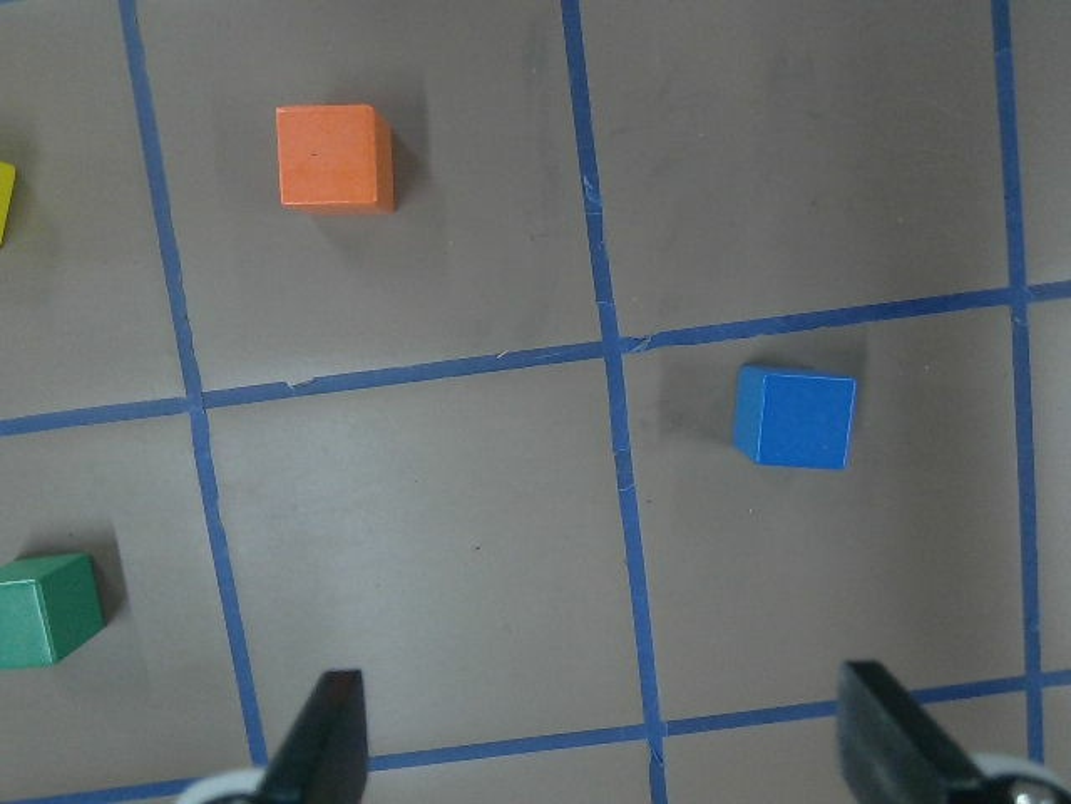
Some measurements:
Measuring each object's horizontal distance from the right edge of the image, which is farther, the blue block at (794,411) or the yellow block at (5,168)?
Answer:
the yellow block
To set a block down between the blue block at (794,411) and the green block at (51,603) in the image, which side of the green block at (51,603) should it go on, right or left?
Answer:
right
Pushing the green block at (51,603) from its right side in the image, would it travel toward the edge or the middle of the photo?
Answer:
the edge
